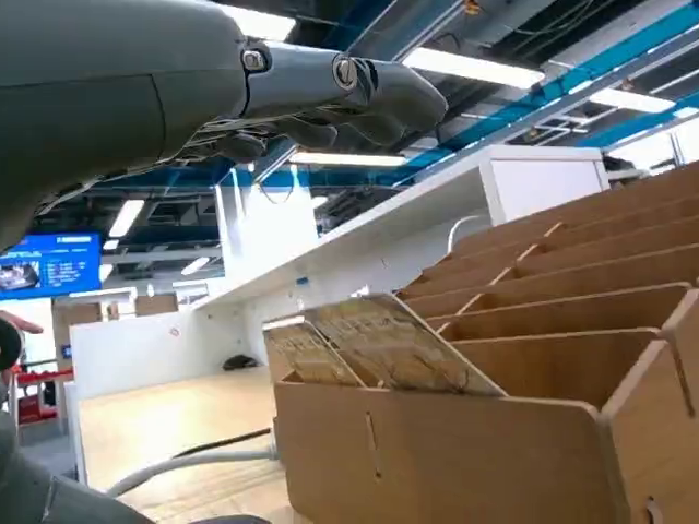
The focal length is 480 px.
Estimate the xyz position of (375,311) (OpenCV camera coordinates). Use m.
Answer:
(0.007, 0.015, 0.140)

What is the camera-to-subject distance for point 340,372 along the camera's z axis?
0.207 m

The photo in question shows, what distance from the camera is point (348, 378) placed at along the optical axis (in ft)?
0.668

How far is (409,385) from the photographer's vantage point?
0.171m

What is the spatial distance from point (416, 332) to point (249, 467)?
27.8cm

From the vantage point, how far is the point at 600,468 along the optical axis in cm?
11.2

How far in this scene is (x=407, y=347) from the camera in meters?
0.147

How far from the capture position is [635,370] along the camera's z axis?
0.120 m

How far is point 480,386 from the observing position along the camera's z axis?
14.2cm

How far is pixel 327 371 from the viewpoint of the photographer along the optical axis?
8.47 inches

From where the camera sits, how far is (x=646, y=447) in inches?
4.49

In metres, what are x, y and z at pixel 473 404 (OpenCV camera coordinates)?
(0.037, 0.043, 0.145)

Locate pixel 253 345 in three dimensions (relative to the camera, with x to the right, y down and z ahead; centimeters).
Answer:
(-35.1, 30.5, 171.0)
